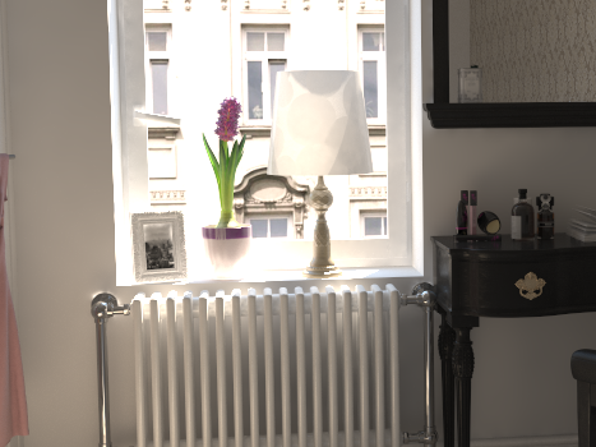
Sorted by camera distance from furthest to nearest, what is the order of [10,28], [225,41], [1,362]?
[225,41]
[10,28]
[1,362]

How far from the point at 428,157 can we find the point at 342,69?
1.49 feet

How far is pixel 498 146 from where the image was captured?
11.6 ft

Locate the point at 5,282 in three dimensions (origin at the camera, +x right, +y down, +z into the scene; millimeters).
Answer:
(-801, 163, 3228)

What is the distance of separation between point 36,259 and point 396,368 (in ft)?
3.73

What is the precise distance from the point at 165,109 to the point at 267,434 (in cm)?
111

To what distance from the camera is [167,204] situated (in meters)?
3.77

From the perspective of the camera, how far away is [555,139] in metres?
3.54

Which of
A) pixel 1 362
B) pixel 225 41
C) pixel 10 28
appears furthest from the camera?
pixel 225 41

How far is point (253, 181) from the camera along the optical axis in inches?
148

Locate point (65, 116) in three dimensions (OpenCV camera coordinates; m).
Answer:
(-0.69, -0.32, 3.48)

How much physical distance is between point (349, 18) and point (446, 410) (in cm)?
132

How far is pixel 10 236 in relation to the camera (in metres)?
3.44

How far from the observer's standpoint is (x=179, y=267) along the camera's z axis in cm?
361

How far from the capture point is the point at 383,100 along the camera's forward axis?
3.76 metres

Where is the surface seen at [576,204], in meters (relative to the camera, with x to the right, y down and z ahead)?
(0.88, -0.06, 3.51)

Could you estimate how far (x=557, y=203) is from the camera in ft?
11.7

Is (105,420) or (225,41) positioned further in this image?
(225,41)

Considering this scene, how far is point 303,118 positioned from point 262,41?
0.41 m

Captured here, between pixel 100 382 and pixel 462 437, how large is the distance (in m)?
1.09

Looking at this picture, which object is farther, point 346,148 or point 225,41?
point 225,41

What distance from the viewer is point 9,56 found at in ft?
11.3

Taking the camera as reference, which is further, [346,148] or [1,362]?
[346,148]
